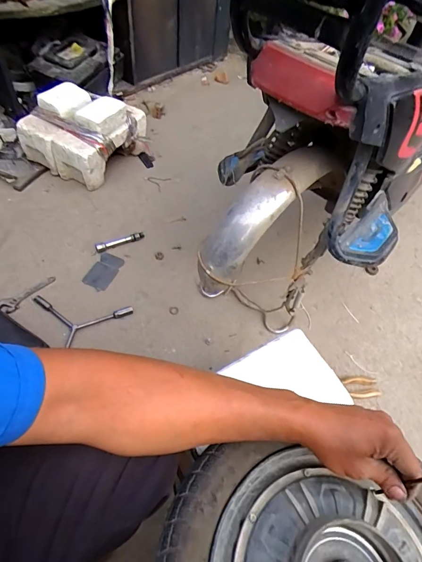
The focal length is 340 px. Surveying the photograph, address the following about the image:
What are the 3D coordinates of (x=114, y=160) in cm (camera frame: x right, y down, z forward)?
(-33.9, -42.5, 120.0)

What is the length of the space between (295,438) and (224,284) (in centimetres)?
30.7

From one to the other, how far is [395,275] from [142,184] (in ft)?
2.738

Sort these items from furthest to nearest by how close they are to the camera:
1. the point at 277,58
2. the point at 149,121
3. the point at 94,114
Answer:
the point at 149,121, the point at 94,114, the point at 277,58

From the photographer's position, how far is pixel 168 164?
4.158 ft

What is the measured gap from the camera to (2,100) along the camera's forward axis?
116.7cm

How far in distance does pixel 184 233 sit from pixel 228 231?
46.8cm

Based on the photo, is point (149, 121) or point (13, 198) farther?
point (149, 121)

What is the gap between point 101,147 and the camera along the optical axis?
1.027m

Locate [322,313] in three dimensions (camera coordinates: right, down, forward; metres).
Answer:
(0.294, 0.085, 0.901)

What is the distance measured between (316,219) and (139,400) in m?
0.860

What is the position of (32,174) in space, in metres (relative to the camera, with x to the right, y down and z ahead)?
(-0.561, -0.337, 1.076)

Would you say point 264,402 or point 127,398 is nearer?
point 127,398

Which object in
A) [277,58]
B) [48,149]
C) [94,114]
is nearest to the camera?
[277,58]

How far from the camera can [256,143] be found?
575mm

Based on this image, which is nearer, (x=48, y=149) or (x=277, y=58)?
(x=277, y=58)

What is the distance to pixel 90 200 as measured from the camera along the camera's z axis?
41.89 inches

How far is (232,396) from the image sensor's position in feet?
1.125

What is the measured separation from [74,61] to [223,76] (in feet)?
2.862

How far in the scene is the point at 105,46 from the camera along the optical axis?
1.436m

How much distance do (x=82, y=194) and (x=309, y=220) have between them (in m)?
0.707

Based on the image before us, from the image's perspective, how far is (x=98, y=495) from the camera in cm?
34.2

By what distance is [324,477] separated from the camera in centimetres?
39.3
